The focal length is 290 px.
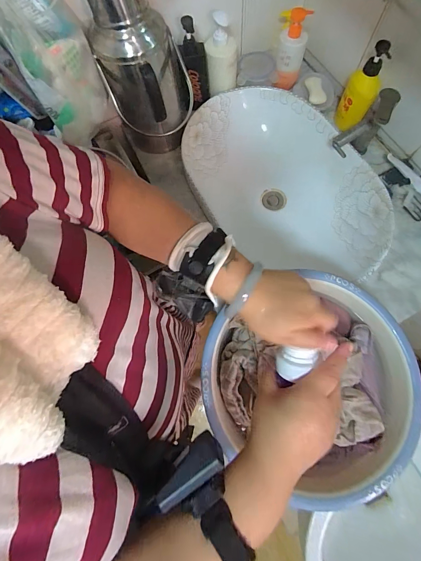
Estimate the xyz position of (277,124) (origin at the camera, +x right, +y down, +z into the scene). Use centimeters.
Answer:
(18.9, -44.1, 74.8)

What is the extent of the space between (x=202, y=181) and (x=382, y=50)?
0.479m

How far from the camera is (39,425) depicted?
0.664 feet

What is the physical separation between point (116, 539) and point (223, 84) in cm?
87.1

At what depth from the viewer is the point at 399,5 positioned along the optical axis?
1.608 ft

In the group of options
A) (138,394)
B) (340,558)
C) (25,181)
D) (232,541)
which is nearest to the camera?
(25,181)

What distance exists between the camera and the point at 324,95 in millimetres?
723

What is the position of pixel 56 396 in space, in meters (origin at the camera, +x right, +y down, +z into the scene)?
(-0.112, 0.079, 0.236)

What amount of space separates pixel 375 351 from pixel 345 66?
0.762 metres

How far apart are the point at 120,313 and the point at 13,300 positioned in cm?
11.7

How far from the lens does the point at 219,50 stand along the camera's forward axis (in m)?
0.633

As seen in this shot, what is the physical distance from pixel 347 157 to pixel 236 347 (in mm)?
537

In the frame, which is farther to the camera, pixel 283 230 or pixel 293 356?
pixel 283 230

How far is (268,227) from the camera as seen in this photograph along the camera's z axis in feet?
2.723

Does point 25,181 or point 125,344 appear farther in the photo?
point 125,344

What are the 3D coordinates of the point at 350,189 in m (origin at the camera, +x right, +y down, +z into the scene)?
(0.356, -0.240, 0.705)

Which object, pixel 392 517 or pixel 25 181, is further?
pixel 392 517

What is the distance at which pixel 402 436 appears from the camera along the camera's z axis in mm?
508

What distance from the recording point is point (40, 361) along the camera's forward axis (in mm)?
218

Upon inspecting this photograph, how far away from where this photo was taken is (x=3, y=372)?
183 millimetres

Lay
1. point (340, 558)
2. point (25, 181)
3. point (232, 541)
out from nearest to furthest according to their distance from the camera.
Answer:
point (25, 181)
point (232, 541)
point (340, 558)

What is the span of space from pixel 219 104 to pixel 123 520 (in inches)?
32.83

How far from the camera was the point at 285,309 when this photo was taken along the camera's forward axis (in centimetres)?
33.1
